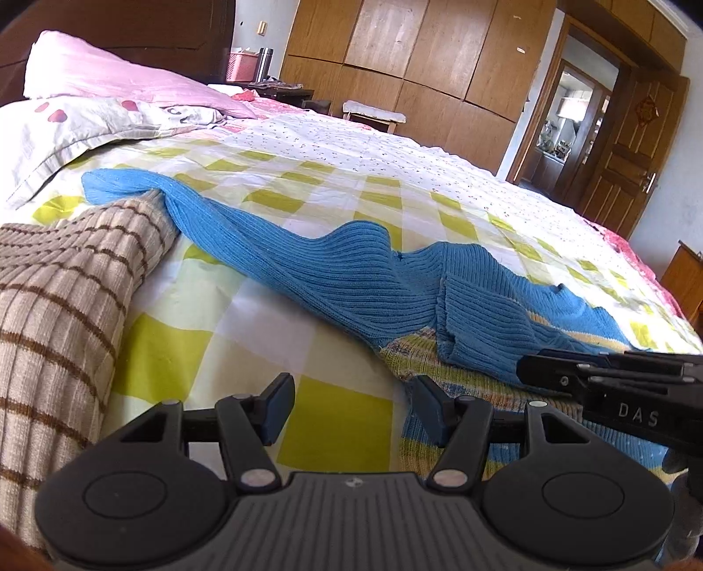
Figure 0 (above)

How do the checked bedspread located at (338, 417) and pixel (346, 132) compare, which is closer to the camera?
The checked bedspread located at (338, 417)
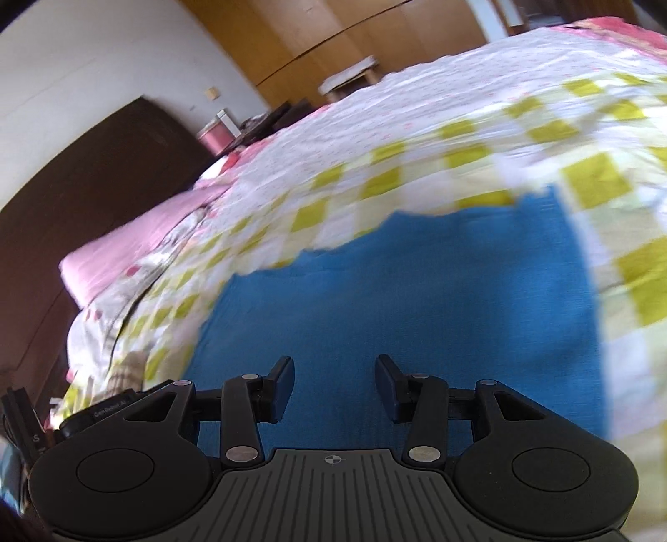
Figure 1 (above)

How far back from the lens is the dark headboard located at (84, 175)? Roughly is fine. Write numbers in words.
Thirty-four inches
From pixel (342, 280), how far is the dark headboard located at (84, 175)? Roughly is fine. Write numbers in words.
Forty-nine inches
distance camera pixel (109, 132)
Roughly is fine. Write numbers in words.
Thirty-nine inches
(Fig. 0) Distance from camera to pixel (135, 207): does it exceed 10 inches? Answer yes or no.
No
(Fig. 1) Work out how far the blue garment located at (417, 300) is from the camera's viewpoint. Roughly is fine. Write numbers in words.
Eight inches
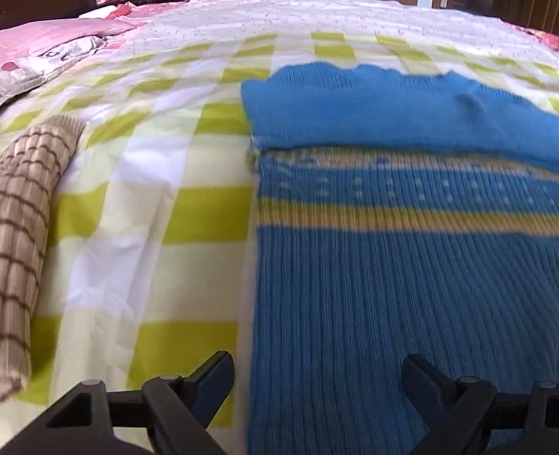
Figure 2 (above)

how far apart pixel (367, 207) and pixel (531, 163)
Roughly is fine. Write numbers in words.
Seven inches
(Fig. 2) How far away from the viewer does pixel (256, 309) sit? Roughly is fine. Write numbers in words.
Seven inches
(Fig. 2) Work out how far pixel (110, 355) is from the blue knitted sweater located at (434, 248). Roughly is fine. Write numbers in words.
Seven inches
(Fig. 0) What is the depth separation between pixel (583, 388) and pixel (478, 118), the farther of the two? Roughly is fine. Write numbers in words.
Sixty-seven inches
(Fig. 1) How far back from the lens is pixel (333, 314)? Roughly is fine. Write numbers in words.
Ten inches
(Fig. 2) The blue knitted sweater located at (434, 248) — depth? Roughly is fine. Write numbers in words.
Eight inches
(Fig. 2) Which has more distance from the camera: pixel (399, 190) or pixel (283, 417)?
Pixel (399, 190)
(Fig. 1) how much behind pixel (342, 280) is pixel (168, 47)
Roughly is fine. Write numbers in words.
Forty-one inches
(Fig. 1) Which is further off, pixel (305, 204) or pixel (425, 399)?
Pixel (305, 204)
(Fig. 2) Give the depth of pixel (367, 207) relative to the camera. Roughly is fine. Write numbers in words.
Nine inches
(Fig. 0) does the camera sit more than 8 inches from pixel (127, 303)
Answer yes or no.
No
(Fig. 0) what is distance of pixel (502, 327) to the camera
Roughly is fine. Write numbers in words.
Nine inches
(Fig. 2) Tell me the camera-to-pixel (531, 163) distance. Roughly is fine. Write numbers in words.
Ten inches
